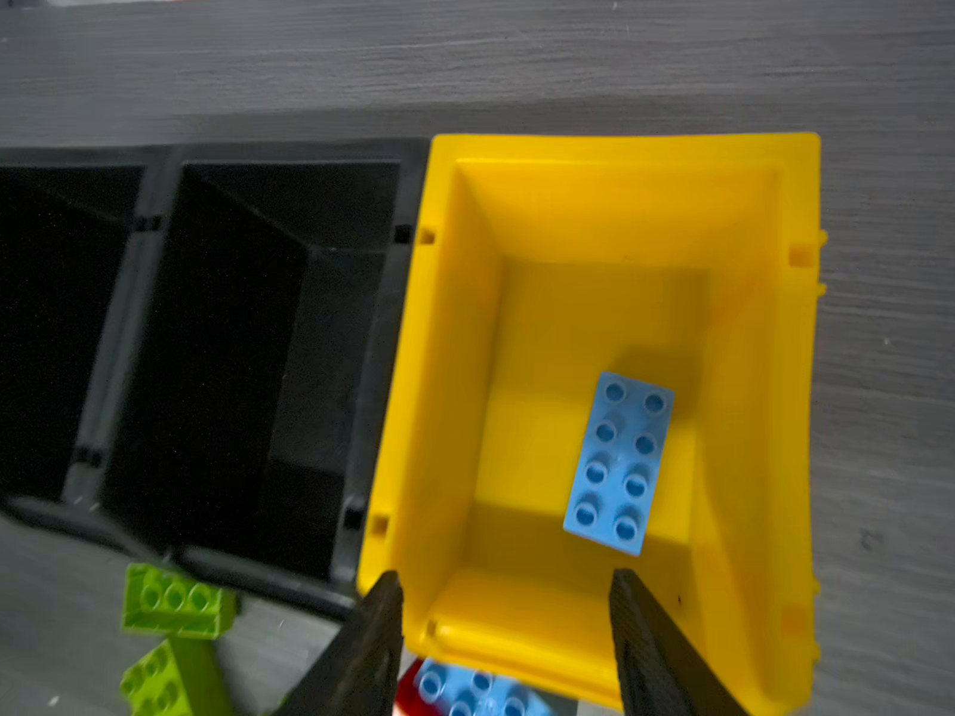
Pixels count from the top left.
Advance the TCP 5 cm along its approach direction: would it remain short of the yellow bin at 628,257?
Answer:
yes
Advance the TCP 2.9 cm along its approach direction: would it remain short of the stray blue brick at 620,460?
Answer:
yes
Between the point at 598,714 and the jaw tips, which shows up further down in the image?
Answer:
the point at 598,714
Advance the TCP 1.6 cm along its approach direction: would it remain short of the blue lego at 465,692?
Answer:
yes
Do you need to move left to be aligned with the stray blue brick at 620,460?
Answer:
no
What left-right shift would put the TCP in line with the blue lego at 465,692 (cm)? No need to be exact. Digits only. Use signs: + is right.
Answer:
-2
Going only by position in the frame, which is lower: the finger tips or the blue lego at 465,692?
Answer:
the blue lego at 465,692
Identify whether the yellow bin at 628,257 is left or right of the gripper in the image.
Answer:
right
